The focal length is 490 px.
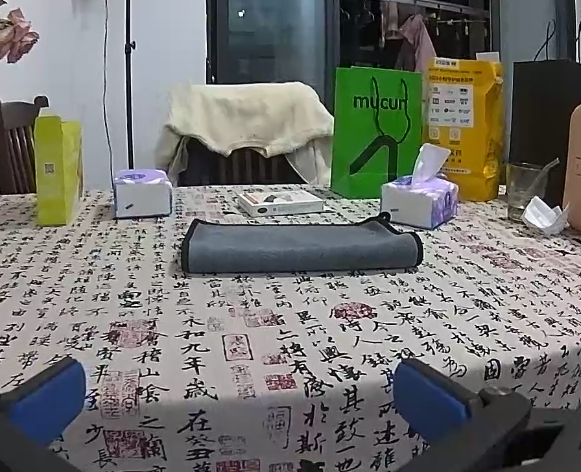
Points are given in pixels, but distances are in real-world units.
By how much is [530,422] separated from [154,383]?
29.4 cm

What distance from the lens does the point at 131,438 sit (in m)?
0.315

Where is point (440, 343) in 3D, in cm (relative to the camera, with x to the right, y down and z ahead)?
(13.3, 9.3, 40.6)

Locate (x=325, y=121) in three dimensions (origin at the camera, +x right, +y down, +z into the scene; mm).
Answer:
(131, -418, 1742)

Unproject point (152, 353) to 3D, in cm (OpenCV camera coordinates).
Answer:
(-11.0, 9.5, 37.0)

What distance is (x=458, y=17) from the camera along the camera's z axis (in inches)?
125.85

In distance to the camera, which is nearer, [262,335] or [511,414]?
[511,414]

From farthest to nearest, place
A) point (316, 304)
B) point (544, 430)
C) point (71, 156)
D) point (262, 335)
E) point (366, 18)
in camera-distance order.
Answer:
point (366, 18), point (71, 156), point (316, 304), point (262, 335), point (544, 430)

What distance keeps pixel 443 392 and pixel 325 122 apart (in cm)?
169.3

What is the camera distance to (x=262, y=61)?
235.1 cm

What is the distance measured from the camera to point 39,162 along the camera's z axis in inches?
27.11

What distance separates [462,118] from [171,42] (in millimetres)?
1565

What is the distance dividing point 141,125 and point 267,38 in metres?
0.797

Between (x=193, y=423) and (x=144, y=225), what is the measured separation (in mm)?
474

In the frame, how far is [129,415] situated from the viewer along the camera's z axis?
310 millimetres

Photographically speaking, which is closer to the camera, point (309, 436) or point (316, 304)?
point (309, 436)

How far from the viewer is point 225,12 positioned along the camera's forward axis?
2.195 meters

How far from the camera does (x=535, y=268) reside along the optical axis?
1.948ft

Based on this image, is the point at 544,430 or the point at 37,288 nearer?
the point at 544,430

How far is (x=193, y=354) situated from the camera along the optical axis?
37.5 cm

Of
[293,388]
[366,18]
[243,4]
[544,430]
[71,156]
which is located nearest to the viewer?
[544,430]

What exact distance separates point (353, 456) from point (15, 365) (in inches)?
11.10

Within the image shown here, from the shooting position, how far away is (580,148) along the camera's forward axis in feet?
2.395
